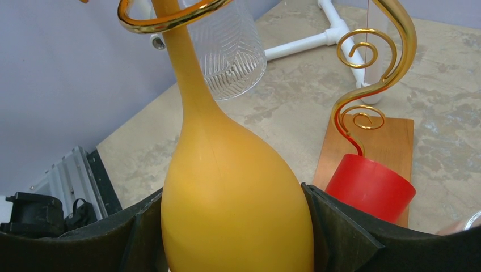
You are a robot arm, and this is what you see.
**Before grasping the wooden block at pixel (x=386, y=141), should you move the gripper right? (yes/no)**
Yes

**How far must the fingertips go to be at the bare gold curl at pixel (x=408, y=30) in m? Leave out the unit.**
0.144

**Find the distance between the wooden block at pixel (x=386, y=141) and the camera. [m] Leave out the unit.**
0.357

